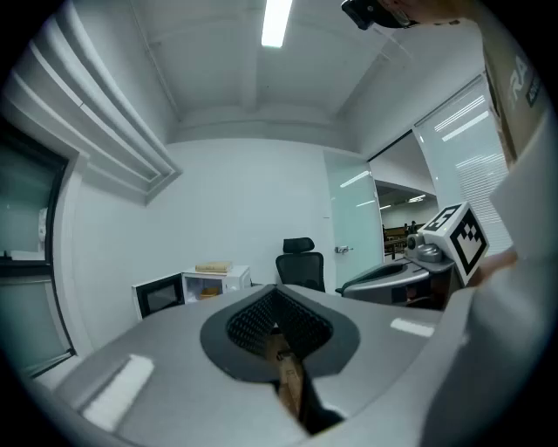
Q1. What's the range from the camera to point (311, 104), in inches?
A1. 80 in

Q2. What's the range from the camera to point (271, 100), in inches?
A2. 76 in

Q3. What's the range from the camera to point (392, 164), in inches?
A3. 92 in

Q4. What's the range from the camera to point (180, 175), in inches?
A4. 55 in

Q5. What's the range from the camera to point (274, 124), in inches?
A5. 74 in

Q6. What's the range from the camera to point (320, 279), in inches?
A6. 50 in

